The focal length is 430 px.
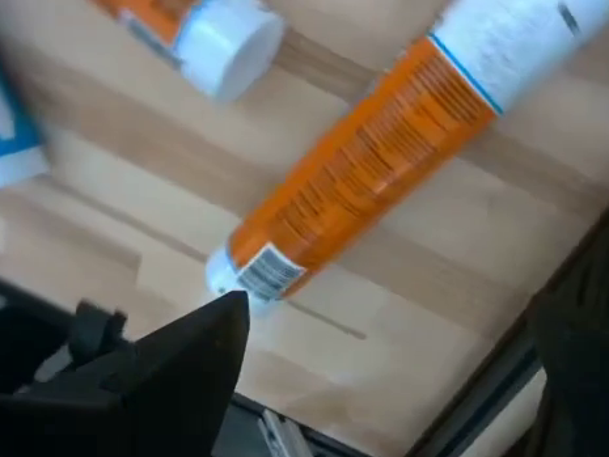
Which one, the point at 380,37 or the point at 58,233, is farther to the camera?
the point at 58,233

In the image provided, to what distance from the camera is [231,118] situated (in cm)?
23.5

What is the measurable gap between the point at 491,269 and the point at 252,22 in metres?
0.172

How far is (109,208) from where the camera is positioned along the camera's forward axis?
11.11 inches

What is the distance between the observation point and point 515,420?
266 millimetres

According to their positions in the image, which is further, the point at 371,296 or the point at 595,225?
the point at 371,296

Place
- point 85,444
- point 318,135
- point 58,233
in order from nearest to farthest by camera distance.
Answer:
point 85,444, point 318,135, point 58,233

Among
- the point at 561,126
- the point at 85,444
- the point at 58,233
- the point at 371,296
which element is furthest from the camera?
the point at 58,233

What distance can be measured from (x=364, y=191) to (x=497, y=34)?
0.076 meters

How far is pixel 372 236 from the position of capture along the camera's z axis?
240mm

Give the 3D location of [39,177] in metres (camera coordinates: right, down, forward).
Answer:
(-0.165, -0.032, 0.286)

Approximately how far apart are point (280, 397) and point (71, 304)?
16.8 centimetres

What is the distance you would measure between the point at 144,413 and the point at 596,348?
0.265 ft

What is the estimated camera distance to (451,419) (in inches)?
10.61

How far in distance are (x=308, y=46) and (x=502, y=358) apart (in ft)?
0.669

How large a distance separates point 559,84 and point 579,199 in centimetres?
5.8

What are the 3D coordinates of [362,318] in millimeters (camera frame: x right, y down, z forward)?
(37, 57, 266)

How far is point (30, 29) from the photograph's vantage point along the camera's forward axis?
246 mm

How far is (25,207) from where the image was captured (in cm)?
30.2

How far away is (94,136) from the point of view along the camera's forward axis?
26.3 centimetres

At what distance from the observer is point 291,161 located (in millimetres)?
235

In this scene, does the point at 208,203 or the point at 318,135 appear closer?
the point at 318,135

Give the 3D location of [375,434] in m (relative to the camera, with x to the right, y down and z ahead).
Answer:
(0.052, 0.151, 0.307)
